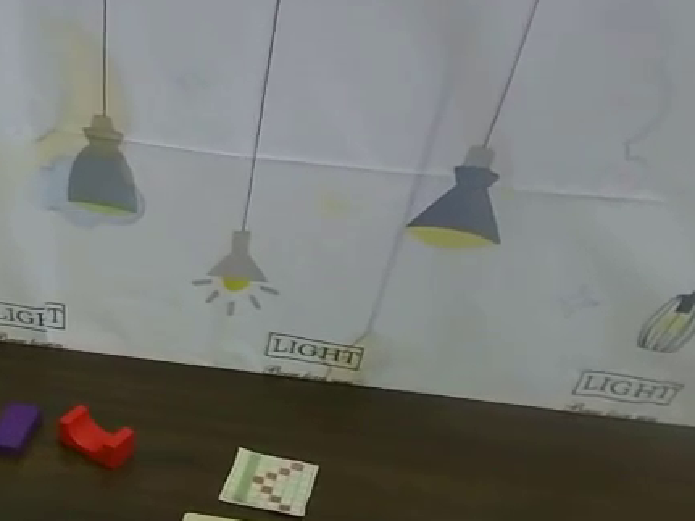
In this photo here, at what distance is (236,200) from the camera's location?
0.685 m

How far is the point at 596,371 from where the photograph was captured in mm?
792

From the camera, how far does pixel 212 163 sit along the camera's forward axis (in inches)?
26.47

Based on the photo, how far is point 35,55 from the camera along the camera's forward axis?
2.061ft

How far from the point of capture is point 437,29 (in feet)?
2.032

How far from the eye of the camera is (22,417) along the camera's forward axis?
2.107 feet

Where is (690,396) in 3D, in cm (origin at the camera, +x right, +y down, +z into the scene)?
(31.0, 14.5, 81.1)

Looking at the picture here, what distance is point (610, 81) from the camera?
0.644 meters

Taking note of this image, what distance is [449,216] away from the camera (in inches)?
27.44

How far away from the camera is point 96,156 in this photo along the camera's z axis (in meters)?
0.674
